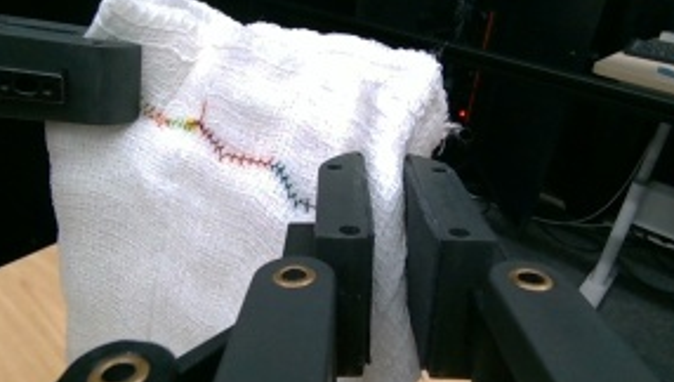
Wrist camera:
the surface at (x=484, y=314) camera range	7 cm
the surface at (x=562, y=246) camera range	178 cm
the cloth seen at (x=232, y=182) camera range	13 cm
